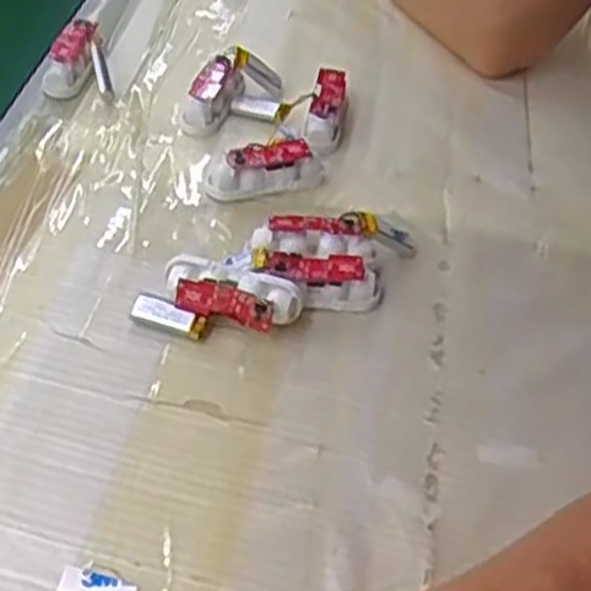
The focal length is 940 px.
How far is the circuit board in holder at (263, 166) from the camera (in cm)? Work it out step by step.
Endpoints: (202, 183), (321, 161)
Real size: about 6.2 cm
Apparent size = sqrt((321 - 202)^2 + (183 - 161)^2) = 121 px
Distance from the camera = focal length * real size / apparent size = 940 * 6.2 / 121 = 48.2 cm
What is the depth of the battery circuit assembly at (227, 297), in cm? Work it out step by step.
Endpoints: (130, 315), (303, 292)
Real size: about 7.8 cm
Apparent size = sqrt((303 - 130)^2 + (315 - 292)^2) = 175 px
Distance from the camera = focal length * real size / apparent size = 940 * 7.8 / 175 = 41.9 cm
